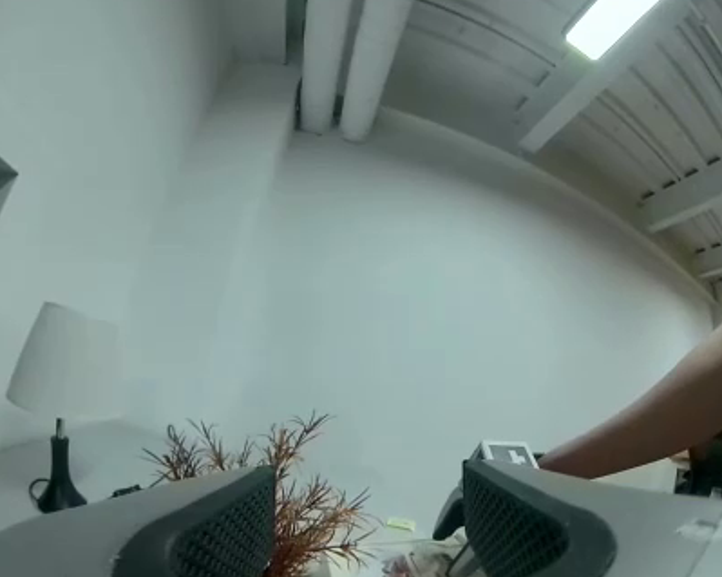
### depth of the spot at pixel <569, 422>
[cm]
~125.1 centimeters

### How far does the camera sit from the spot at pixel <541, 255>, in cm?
~149.4 centimeters

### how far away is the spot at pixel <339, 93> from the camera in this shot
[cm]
~135.6 centimeters

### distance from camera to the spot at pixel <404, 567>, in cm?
~25.9 centimeters

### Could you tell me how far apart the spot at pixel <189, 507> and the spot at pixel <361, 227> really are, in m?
~1.294 meters

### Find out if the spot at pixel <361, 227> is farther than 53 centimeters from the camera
Yes

